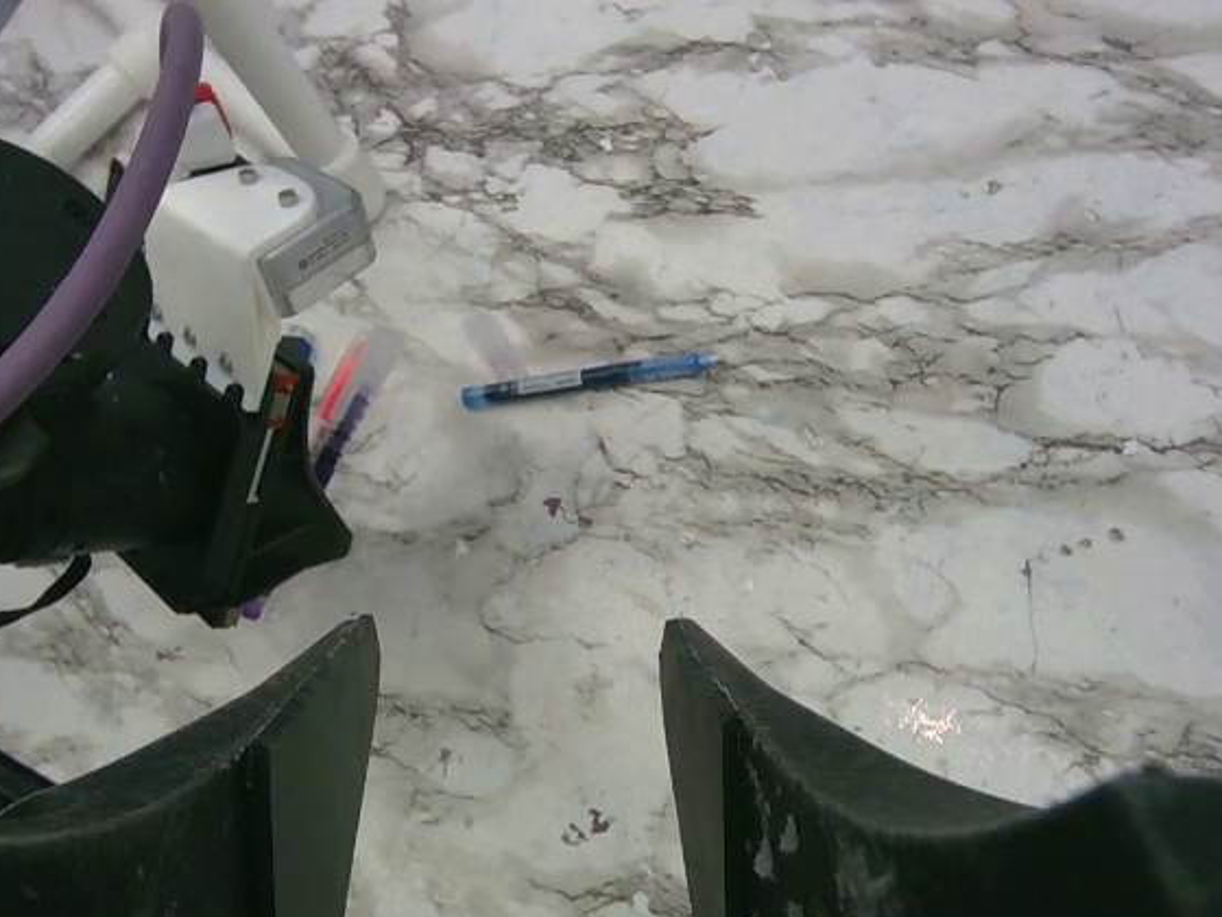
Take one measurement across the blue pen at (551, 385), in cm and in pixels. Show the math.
Physical size ≈ 12.0 cm
Edges: (461, 400), (717, 359)
Apparent size = √((717 - 461)² + (400 - 359)²) = 259 px
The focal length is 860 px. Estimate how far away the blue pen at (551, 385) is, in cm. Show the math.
Distance = focal length · physical size / apparent size = 860 · 12.0 / 259 = 39.8 cm
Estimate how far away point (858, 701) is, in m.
0.332
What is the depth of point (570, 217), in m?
0.430
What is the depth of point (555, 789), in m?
0.349
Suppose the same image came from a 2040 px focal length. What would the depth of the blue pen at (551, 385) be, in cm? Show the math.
Distance = focal length · physical size / apparent size = 2040 · 12.0 / 259 = 94.5 cm
